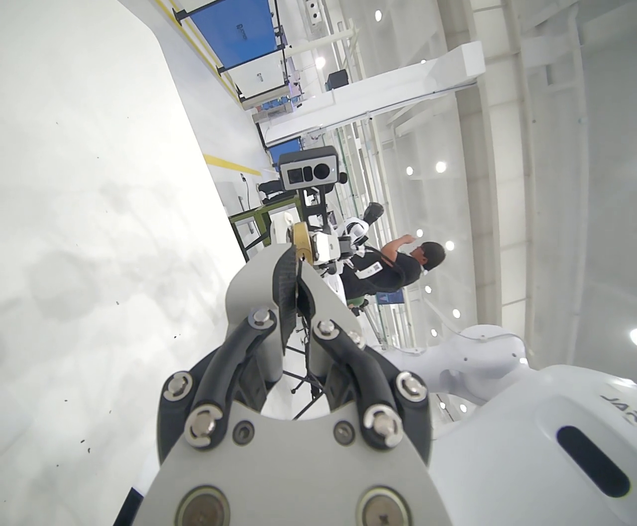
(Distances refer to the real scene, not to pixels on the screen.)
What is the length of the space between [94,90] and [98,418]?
379mm

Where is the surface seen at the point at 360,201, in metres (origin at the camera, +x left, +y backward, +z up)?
(-1.404, -5.660, 1.518)

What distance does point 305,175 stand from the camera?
25.9 cm

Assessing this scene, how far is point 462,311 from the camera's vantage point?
4.598m

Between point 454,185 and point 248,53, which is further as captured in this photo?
point 454,185

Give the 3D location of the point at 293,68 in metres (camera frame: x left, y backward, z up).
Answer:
(0.153, -4.565, 3.914)

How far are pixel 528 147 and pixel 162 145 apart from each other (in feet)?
13.081

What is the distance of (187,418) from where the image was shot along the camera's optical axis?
6.6 cm

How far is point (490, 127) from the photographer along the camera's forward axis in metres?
2.760

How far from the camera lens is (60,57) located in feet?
0.760

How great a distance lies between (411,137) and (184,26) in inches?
162.42

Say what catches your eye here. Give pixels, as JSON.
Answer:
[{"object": "brass lock", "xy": [301, 240]}]

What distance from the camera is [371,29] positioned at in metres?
4.257

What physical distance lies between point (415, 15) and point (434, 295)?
5.127 m

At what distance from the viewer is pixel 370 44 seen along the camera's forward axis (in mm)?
4381

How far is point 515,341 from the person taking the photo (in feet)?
1.233

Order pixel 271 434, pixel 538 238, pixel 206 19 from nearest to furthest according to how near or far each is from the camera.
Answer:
pixel 271 434, pixel 206 19, pixel 538 238

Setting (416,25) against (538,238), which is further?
(416,25)
